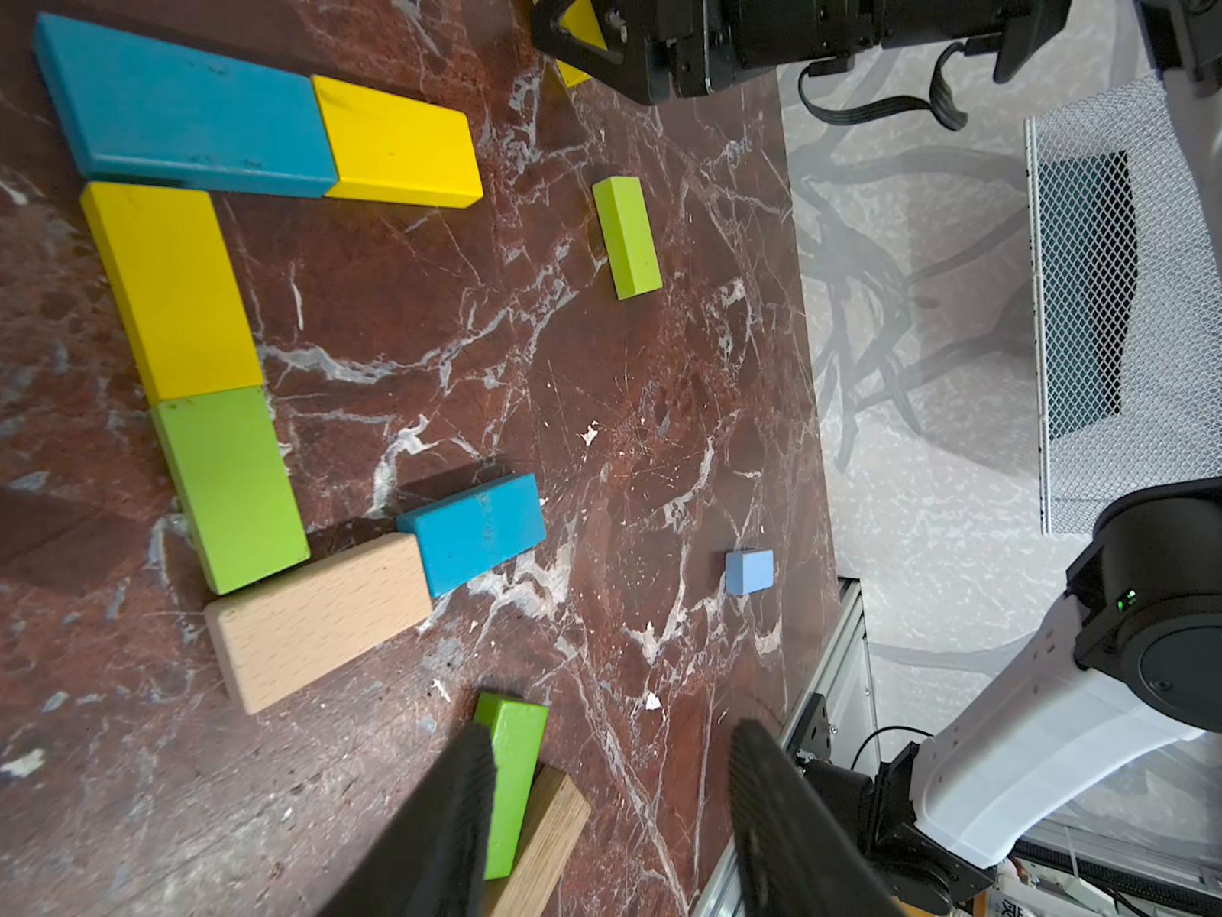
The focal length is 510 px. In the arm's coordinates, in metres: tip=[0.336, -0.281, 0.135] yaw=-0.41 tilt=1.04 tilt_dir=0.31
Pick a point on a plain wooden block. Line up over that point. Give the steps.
Plain wooden block: at (302, 622)
Where the gripper would land: (342, 660)
Gap right in the image ≈ -0.013 m
Gap up in the image ≈ 0.012 m
Image right, in the arm's axes = (cos(yaw), sin(yaw)) = (cos(-0.41), sin(-0.41)) = (0.917, -0.399)
Image up, in the arm's axes = (-sin(yaw), cos(yaw)) = (0.399, 0.917)
Move = gap right · image right + gap up · image up = -0.013 · (0.917, -0.399) + 0.012 · (0.399, 0.917) = (-0.007, 0.016) m
Goal = tip + move = (0.336, -0.281) + (-0.007, 0.016) = (0.329, -0.265) m
Distance to move = √((-0.007)² + 0.016²) = 0.017 m
Lined up before the move (within 0.02 m)? 0.017 < 0.02, so yes
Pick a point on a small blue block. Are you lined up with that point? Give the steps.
Small blue block: at (480, 526)
Where the gripper would land: (342, 660)
Gap right in the image ≈ 0.050 m
Gap up in the image ≈ 0.039 m
Image right, in the arm's axes = (cos(yaw), sin(yaw)) = (cos(-0.41), sin(-0.41)) = (0.917, -0.399)
Image up, in the arm's axes = (-sin(yaw), cos(yaw)) = (0.399, 0.917)
Move = gap right · image right + gap up · image up = 0.050 · (0.917, -0.399) + 0.039 · (0.399, 0.917) = (0.061, 0.016) m
Goal = tip + move = (0.336, -0.281) + (0.061, 0.016) = (0.397, -0.265) m
Distance to move = √(0.061² + 0.016²) = 0.063 m
Lined up (within 0.02 m)? 0.063 ≥ 0.02, so no
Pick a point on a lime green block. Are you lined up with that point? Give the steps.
Lime green block: at (516, 720)
Where the gripper would land: (342, 660)
Gap right in the image ≈ 0.073 m
Gap up in the image ≈ -0.036 m
Image right, in the arm's axes = (cos(yaw), sin(yaw)) = (cos(-0.41), sin(-0.41)) = (0.917, -0.399)
Image up, in the arm's axes = (-sin(yaw), cos(yaw)) = (0.399, 0.917)
Move = gap right · image right + gap up · image up = 0.073 · (0.917, -0.399) + (-0.036) · (0.399, 0.917) = (0.053, -0.062) m
Goal = tip + move = (0.336, -0.281) + (0.053, -0.062) = (0.389, -0.343) m
Distance to move = √(0.053² + (-0.062)²) = 0.082 m
Lined up (within 0.02 m)? 0.082 ≥ 0.02, so no
